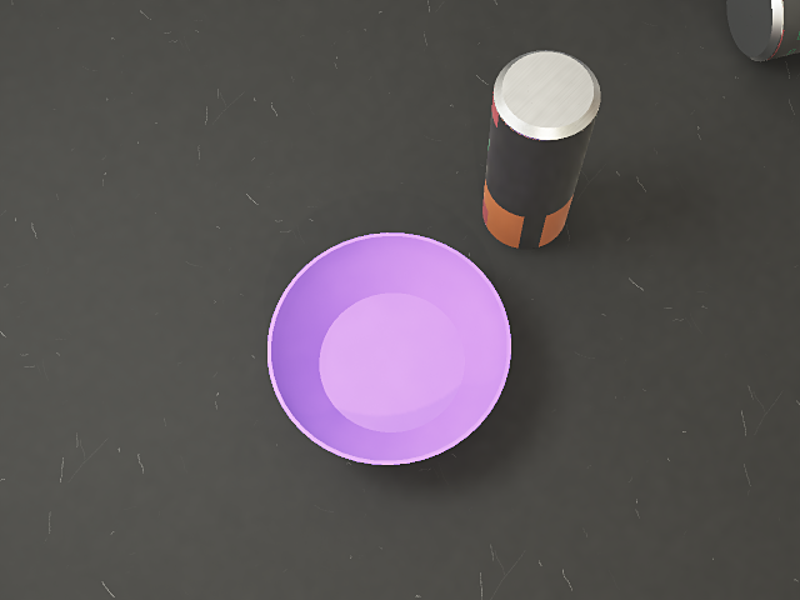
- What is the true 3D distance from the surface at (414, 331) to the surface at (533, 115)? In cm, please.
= 15.5
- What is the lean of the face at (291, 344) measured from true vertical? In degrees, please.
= 35
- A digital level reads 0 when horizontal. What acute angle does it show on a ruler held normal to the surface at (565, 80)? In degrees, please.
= 90
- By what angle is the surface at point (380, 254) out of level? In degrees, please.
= 57
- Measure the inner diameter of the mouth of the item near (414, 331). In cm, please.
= 13.2
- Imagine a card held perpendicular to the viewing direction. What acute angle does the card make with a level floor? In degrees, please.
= 22
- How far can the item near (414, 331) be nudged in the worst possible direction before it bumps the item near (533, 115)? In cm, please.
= 3.5
